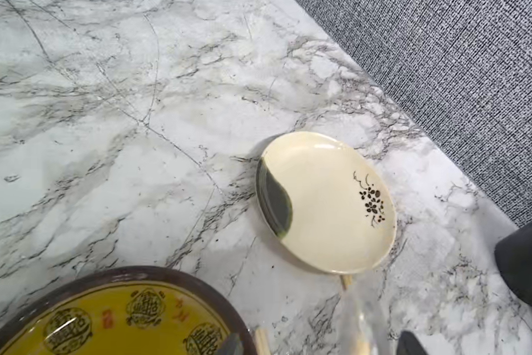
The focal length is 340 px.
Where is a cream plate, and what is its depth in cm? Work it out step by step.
Position in the image: (320, 189)
Opposite edges: (272, 141), (377, 263)
Apparent size = sqrt((377 - 272)^2 + (263 - 141)^2) = 161 px
Actual size ≈ 14.6 cm
Distance from the camera = focal length * actual size / apparent size = 340 * 14.6 / 161 = 30.8 cm
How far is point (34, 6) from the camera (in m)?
0.312
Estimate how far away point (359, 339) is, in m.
0.098
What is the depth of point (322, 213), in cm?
31.8
